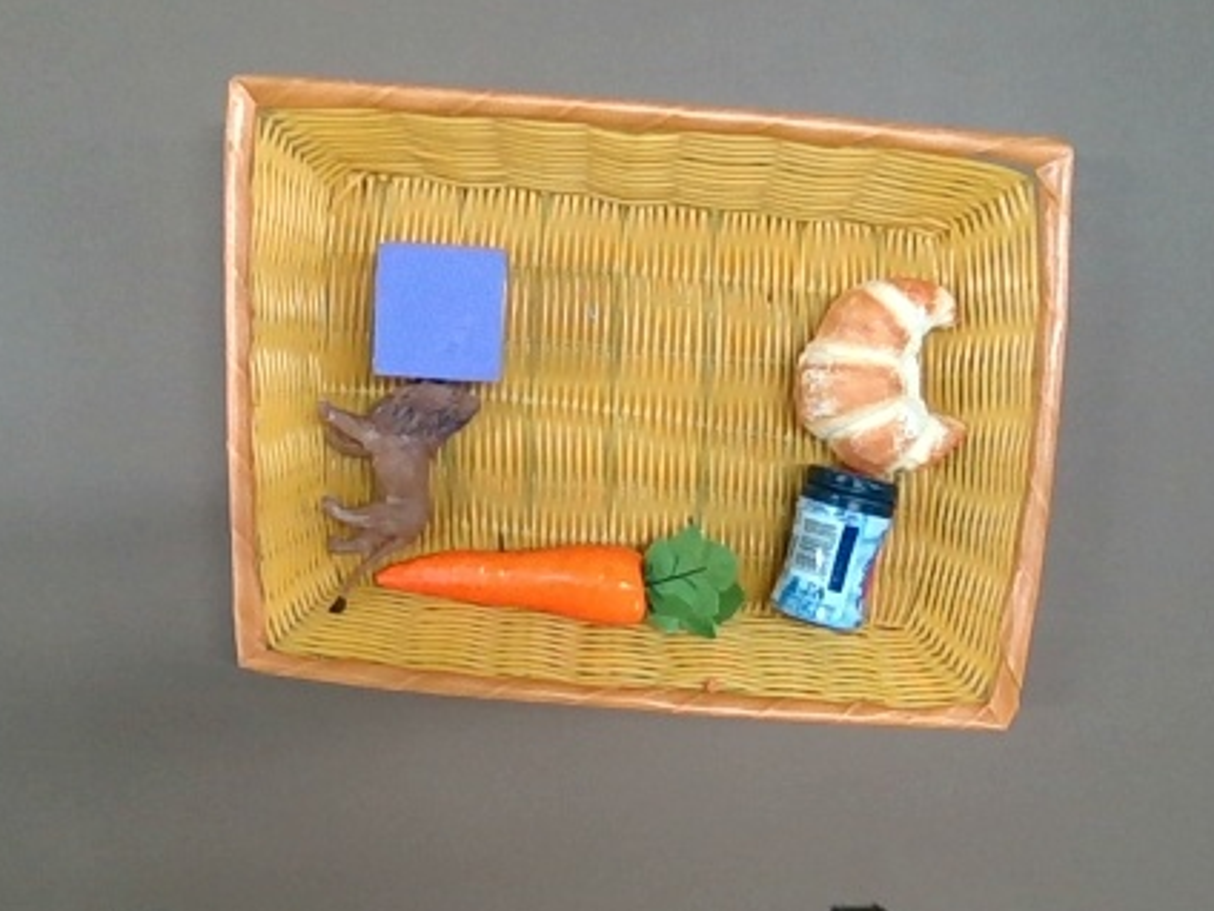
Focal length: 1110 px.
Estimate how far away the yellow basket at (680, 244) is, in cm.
52.7
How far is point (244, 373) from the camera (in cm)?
52.1
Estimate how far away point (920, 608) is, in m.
0.601
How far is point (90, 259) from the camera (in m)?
0.581
